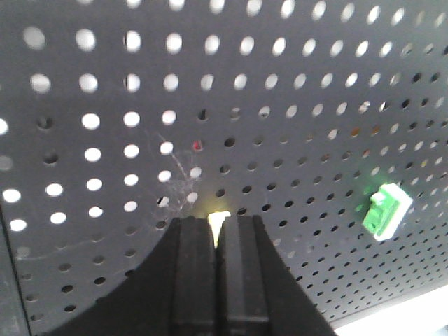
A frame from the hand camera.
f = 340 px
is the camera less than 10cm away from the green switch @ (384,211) no
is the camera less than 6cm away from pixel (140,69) no
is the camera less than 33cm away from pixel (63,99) yes
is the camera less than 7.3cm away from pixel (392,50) no
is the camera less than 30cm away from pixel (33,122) yes
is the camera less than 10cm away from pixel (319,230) no
